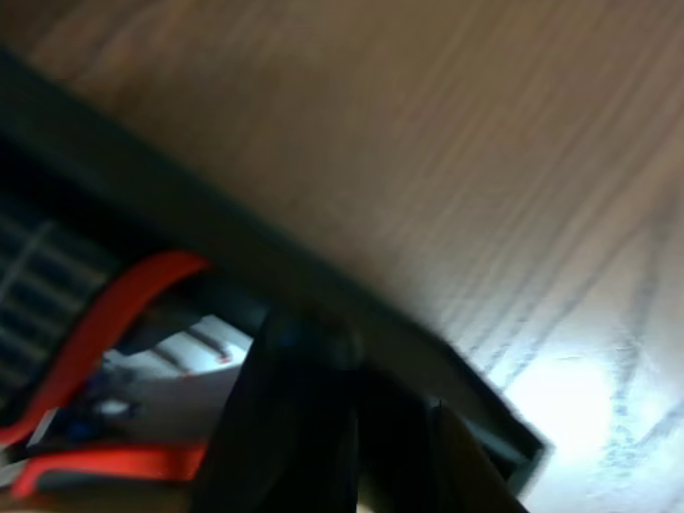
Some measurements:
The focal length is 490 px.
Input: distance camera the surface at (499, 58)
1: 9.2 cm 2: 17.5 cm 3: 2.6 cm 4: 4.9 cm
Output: 2
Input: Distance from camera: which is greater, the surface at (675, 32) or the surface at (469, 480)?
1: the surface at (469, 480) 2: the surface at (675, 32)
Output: 2
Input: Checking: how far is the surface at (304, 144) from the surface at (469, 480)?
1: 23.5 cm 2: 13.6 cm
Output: 2
